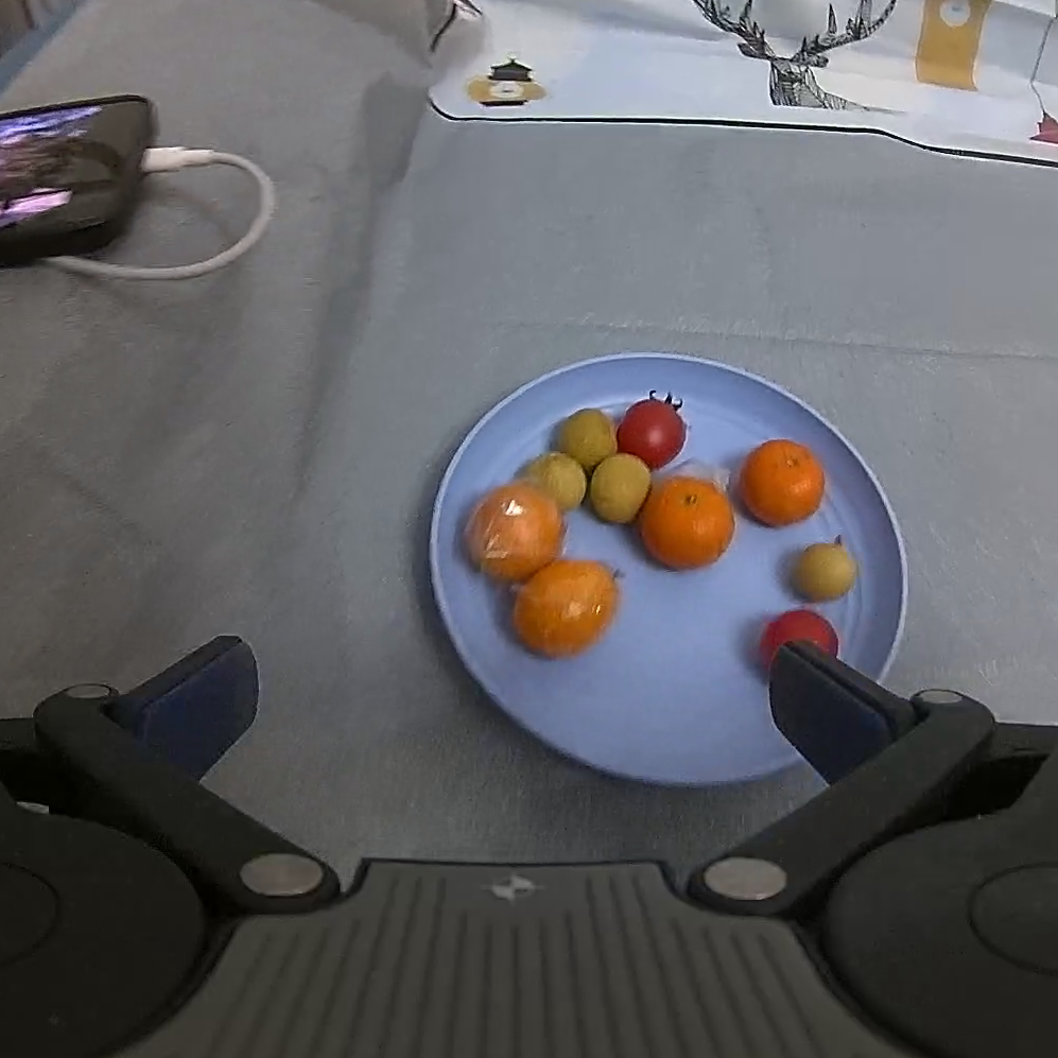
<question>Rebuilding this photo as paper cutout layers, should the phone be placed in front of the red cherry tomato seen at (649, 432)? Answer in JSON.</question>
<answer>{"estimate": "yes"}</answer>
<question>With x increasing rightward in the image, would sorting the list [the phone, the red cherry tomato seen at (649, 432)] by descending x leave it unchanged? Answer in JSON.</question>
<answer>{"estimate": "no"}</answer>
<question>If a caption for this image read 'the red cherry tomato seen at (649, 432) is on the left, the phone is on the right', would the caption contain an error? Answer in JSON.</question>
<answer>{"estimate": "yes"}</answer>
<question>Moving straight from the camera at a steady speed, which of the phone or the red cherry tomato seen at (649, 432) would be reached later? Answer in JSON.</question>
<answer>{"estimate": "the red cherry tomato"}</answer>
